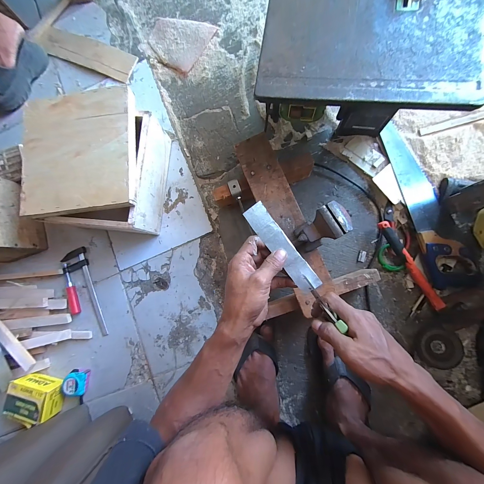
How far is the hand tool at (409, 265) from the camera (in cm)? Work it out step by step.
Edge pixels: (380, 221), (441, 309)
Physical size parallel to the image plane ≈ 24.8 cm
Apparent size = √((441 - 380)² + (309 - 221)²) = 107 px
Focal length ≈ 210 px
Depth = focal length · physical size / apparent size = 210 · 24.8 / 107 = 48.7 cm
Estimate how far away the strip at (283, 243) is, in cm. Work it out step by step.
Edge pixels: (250, 207), (313, 290)
Physical size parallel to the image plane ≈ 15.2 cm
Apparent size = √((313 - 250)² + (290 - 207)²) = 104 px
Depth = focal length · physical size / apparent size = 210 · 15.2 / 104 = 30.7 cm
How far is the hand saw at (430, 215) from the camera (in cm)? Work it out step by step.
Edge pixels: (389, 121), (447, 288)
Physical size parallel to the image plane ≈ 41.8 cm
Apparent size = √((447 - 389)² + (288 - 121)²) = 177 px
Depth = focal length · physical size / apparent size = 210 · 41.8 / 177 = 49.6 cm
